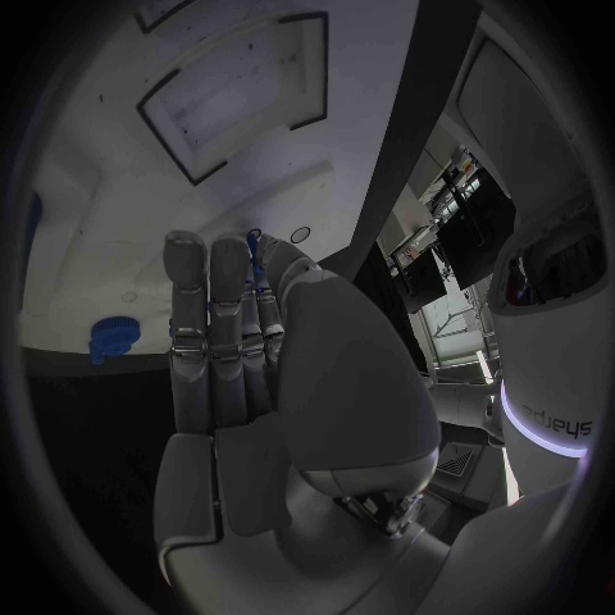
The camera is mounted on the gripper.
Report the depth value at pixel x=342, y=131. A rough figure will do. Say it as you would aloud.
Ninety millimetres
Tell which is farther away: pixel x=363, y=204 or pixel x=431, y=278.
Pixel x=431, y=278
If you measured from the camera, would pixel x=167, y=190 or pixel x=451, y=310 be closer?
Pixel x=167, y=190
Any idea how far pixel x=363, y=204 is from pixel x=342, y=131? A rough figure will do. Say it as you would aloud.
One hundred nine millimetres
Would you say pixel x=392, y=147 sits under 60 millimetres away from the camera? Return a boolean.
False
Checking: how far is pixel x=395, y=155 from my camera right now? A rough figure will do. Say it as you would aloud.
One hundred thirty-two millimetres
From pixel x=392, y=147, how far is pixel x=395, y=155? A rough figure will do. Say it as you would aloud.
Thirteen millimetres
